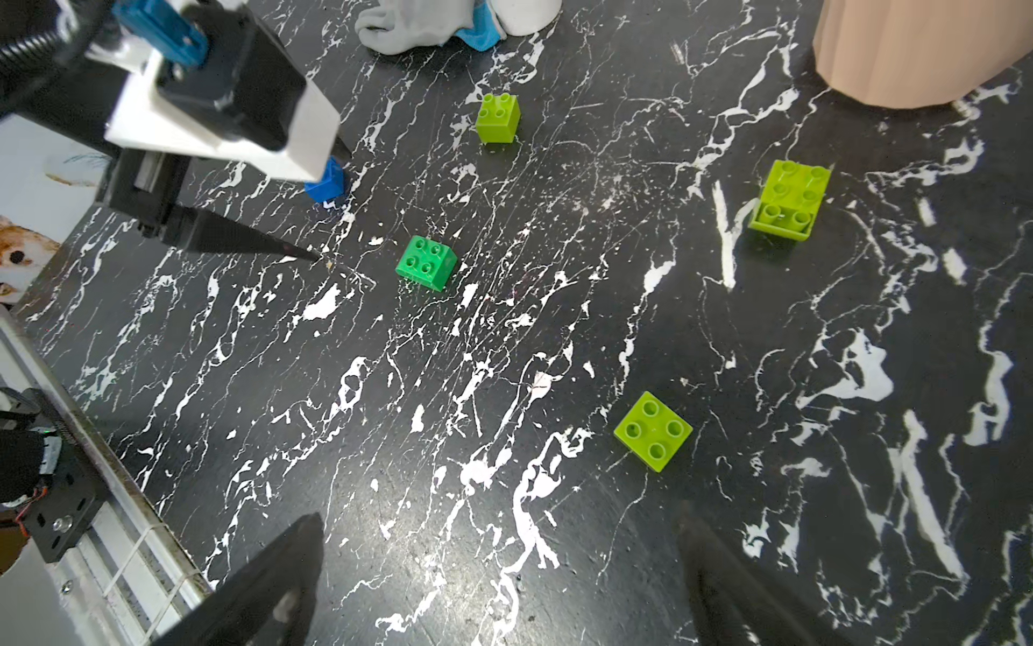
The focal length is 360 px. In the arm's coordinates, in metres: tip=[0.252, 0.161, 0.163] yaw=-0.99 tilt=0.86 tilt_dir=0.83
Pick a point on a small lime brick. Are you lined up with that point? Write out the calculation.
Small lime brick: at (496, 118)
Spot straight below the gripper: (568, 500)
Gap right in the picture ≈ -0.045 m
Gap up in the picture ≈ 0.287 m
Picture right, in the arm's axes = (cos(yaw), sin(yaw)) = (cos(-0.99), sin(-0.99)) = (0.549, -0.836)
Picture up, in the arm's axes = (-sin(yaw), cos(yaw)) = (0.836, 0.549)
Move = gap right × picture right + gap up × picture up = -0.045 × (0.549, -0.836) + 0.287 × (0.836, 0.549) = (0.215, 0.195) m
New position = tip + move = (0.252, 0.161) + (0.215, 0.195) = (0.467, 0.356) m
Distance to move = √(0.215² + 0.195²) = 0.290 m
Lined up (within 0.02 m)? 0.290 ≥ 0.02, so no
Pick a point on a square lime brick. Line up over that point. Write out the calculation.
Square lime brick: at (653, 430)
Spot straight below the gripper: (568, 500)
Gap right in the picture ≈ 0.054 m
Gap up in the picture ≈ 0.038 m
Picture right, in the arm's axes = (cos(yaw), sin(yaw)) = (cos(-0.99), sin(-0.99)) = (0.549, -0.836)
Picture up, in the arm's axes = (-sin(yaw), cos(yaw)) = (0.836, 0.549)
Move = gap right × picture right + gap up × picture up = 0.054 × (0.549, -0.836) + 0.038 × (0.836, 0.549) = (0.061, -0.024) m
New position = tip + move = (0.252, 0.161) + (0.061, -0.024) = (0.313, 0.137) m
Distance to move = √(0.061² + (-0.024)²) = 0.066 m
Already lined up (within 0.02 m)? 0.066 ≥ 0.02, so no
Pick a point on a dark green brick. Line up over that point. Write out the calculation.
Dark green brick: at (425, 262)
Spot straight below the gripper: (568, 500)
Gap right in the picture ≈ -0.104 m
Gap up in the picture ≈ 0.163 m
Picture right, in the arm's axes = (cos(yaw), sin(yaw)) = (cos(-0.99), sin(-0.99)) = (0.549, -0.836)
Picture up, in the arm's axes = (-sin(yaw), cos(yaw)) = (0.836, 0.549)
Move = gap right × picture right + gap up × picture up = -0.104 × (0.549, -0.836) + 0.163 × (0.836, 0.549) = (0.079, 0.176) m
New position = tip + move = (0.252, 0.161) + (0.079, 0.176) = (0.331, 0.337) m
Distance to move = √(0.079² + 0.176²) = 0.193 m
Already lined up (within 0.02 m)? 0.193 ≥ 0.02, so no
